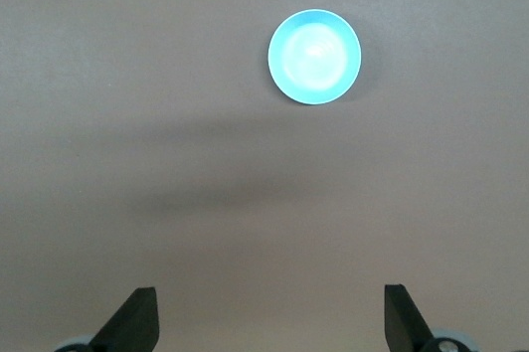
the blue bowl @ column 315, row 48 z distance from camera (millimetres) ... 529
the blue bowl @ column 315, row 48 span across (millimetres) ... 121
